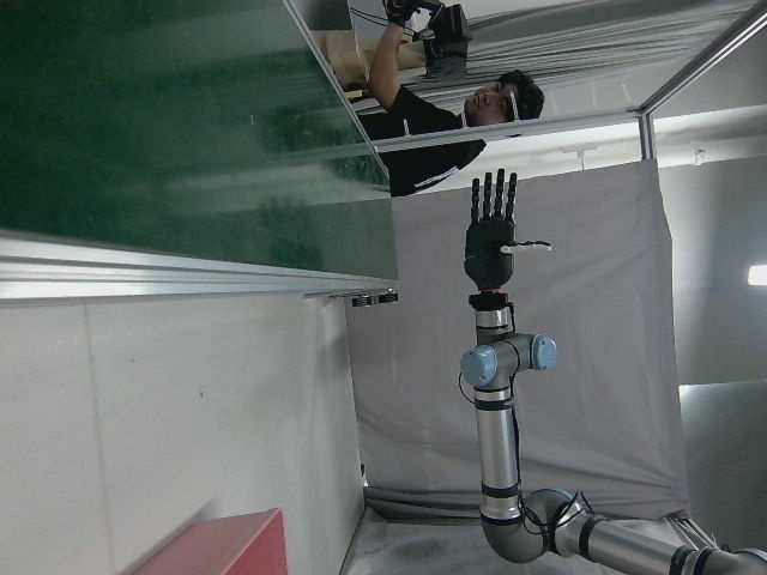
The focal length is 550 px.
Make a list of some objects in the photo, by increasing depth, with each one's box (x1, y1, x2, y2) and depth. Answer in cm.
- red box: [135, 509, 288, 575]; 63.9 cm
- gray curtain: [348, 162, 689, 520]; 159.4 cm

